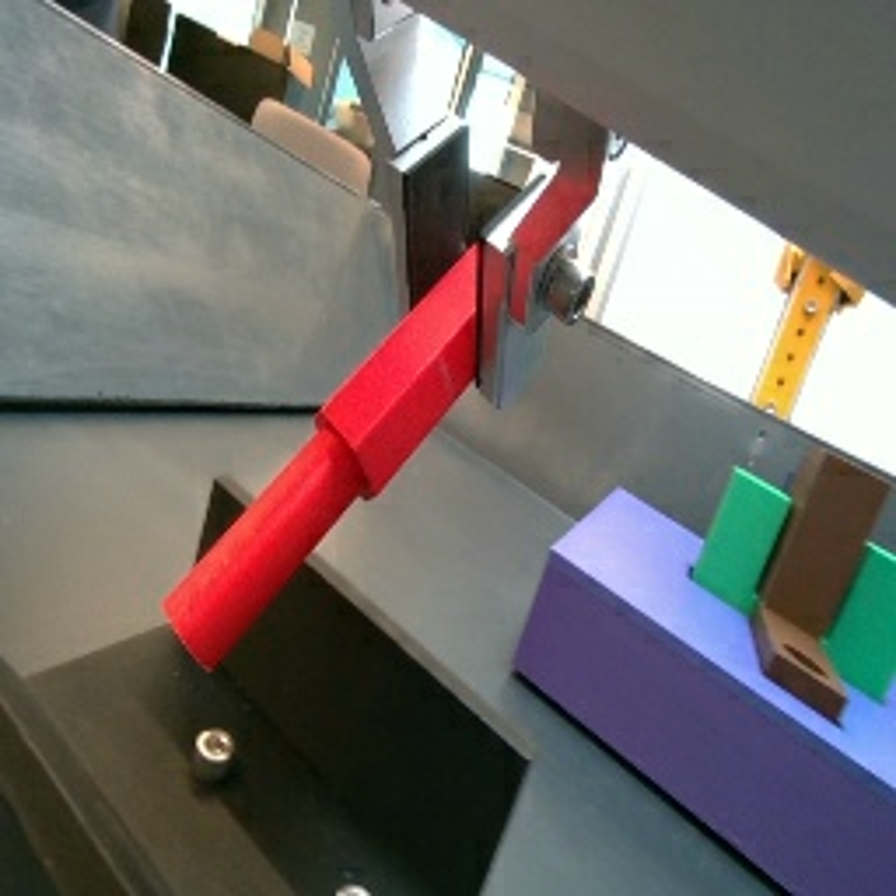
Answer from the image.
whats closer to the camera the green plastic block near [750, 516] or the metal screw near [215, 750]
The metal screw
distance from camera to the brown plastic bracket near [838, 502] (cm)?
27.7 cm
